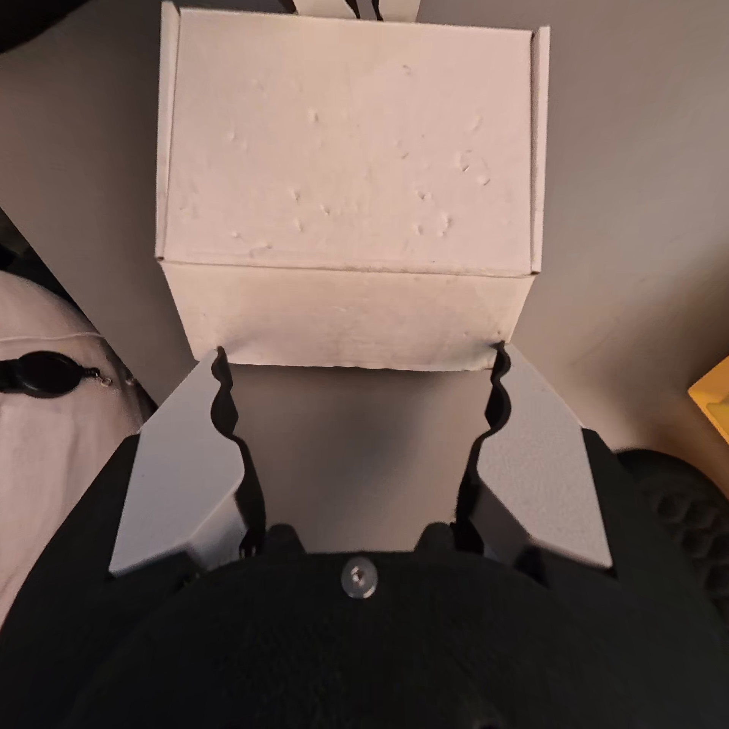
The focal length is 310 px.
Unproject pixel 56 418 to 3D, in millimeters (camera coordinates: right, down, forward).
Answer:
(-197, 34, 196)

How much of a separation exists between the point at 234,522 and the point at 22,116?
0.862ft

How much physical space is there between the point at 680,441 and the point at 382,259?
0.206 metres

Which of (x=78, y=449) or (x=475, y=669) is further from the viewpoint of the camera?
(x=78, y=449)

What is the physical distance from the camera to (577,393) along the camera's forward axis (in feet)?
0.587

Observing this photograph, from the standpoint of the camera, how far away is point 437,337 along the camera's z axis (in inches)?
5.57

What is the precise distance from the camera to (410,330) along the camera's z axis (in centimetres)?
13.9

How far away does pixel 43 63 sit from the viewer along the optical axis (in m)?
0.175

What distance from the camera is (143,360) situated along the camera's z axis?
6.75 inches

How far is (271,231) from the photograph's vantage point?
12.0 cm

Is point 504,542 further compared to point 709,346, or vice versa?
point 709,346

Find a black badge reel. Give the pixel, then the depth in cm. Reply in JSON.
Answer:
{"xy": [39, 378], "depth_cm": 19.0}

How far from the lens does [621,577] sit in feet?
0.176

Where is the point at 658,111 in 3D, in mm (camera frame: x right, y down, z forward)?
(177, -153, 184)

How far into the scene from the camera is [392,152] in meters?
0.122

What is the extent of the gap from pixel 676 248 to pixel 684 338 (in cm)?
5.4

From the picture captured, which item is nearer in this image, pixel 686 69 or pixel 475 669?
pixel 475 669

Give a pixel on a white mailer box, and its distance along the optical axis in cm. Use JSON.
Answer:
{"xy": [347, 158], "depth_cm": 12.2}
